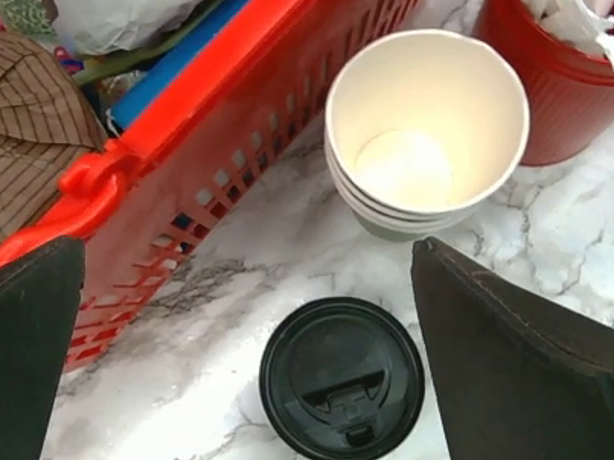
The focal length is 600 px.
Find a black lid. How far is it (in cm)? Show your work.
Position in the image: (343, 376)
Edges: (303, 306), (378, 456)
Span in pixels = sqrt((378 - 303)^2 + (456 - 306)^2) = 168 px
True span ≈ 9.1 cm
Distance = focal length * true span / span in pixels = 600 * 9.1 / 168 = 32.5 cm
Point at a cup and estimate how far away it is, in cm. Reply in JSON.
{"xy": [427, 121], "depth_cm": 32.4}
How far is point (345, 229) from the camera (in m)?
0.415
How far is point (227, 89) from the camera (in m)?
0.212
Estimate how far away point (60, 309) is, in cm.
13.2
